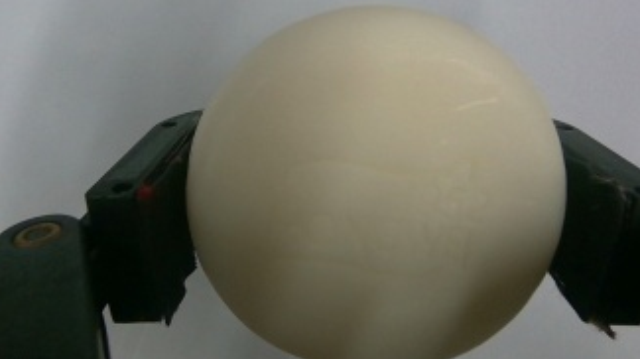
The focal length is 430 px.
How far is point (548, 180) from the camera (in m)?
0.073
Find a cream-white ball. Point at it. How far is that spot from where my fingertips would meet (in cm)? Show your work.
Where the fingertips would meet: pixel (357, 154), depth: about 11.4 cm
Cream-white ball: pixel (377, 172), depth: about 6.7 cm
Forward = object depth - fingertip depth = 6.7 - 11.4 = -4.7 cm
Right of the fingertips: about -0.1 cm
Down from the fingertips: about 0.0 cm
Total distance = sqrt(forward^2 + right^2 + down^2) = sqrt((-4.7)^2 + (-0.1)^2 + 0.0^2) = 4.7 cm
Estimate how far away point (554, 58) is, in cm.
14.6
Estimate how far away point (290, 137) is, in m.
0.068
